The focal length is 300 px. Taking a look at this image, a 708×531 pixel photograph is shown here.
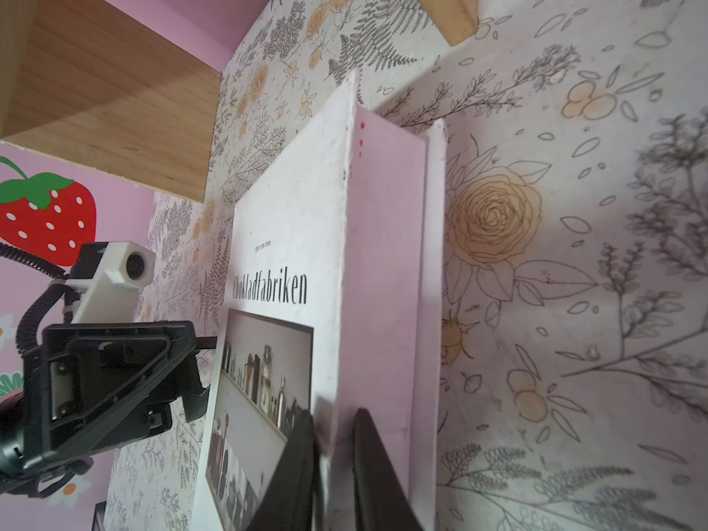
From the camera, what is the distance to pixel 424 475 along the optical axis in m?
0.100

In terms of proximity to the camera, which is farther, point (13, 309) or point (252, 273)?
point (13, 309)

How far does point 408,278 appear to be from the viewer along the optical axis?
103mm

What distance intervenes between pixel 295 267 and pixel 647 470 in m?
0.126

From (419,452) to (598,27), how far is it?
0.163m

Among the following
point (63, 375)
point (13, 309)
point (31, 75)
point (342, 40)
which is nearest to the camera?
point (63, 375)

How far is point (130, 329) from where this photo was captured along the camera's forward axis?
0.163 meters

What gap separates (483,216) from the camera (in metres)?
0.139

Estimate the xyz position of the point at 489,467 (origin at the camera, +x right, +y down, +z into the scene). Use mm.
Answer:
(53, 74, 123)

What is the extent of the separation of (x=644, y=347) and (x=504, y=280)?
1.75 inches

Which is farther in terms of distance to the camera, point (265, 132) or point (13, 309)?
point (13, 309)

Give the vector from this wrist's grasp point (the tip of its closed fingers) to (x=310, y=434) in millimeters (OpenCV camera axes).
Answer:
(-5, -5, -13)

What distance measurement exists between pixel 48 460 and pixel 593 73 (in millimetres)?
286

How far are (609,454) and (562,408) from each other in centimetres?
1.5

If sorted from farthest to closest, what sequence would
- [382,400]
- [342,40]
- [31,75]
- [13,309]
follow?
[13,309] > [31,75] > [342,40] > [382,400]

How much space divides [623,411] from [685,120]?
88 millimetres

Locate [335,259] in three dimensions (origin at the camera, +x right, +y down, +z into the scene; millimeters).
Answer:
(-6, -2, 93)

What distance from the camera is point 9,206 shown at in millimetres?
537

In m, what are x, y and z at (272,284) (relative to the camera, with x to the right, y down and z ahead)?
(-0.040, 0.008, 0.140)

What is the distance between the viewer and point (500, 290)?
0.427 feet

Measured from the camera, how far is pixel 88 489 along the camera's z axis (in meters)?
0.571

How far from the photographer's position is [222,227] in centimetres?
35.2

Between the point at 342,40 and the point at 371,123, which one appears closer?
the point at 371,123

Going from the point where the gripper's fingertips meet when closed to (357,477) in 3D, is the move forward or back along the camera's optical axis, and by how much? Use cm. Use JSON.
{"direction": "back", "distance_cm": 2.2}

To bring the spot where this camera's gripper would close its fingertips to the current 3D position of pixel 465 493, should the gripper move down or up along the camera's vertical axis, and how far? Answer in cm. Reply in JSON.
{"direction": "down", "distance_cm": 3.9}

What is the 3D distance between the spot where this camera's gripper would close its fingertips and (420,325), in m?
0.043

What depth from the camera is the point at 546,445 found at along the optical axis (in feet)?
0.367
